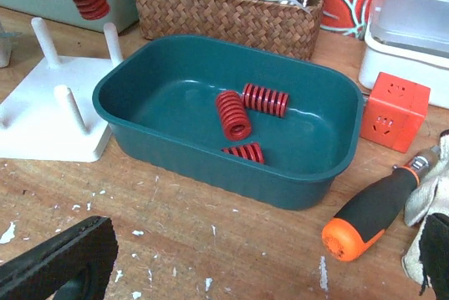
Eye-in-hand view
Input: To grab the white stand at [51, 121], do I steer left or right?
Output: Easy: left.
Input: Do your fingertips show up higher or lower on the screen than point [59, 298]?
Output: In the photo, the fingertips appear higher than point [59, 298].
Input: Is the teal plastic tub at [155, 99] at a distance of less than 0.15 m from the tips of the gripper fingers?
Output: no
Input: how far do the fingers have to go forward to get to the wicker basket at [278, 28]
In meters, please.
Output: Around 0.367 m to go.
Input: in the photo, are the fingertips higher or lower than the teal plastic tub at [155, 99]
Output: In the photo, the fingertips appear lower than the teal plastic tub at [155, 99].
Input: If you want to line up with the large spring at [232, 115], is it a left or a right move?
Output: Pretty sure it's left.
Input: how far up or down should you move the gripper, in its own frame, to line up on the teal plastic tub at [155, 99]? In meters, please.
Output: You'd move 0.080 m down.
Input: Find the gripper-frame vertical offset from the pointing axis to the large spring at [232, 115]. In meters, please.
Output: The gripper should go 0.078 m down.
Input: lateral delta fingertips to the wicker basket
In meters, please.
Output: Approximately 0.010 m to the right.
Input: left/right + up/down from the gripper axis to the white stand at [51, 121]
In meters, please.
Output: The gripper should go 0.225 m to the left and 0.080 m down.
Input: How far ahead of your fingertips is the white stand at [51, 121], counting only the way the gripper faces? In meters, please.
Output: About 0.220 m.
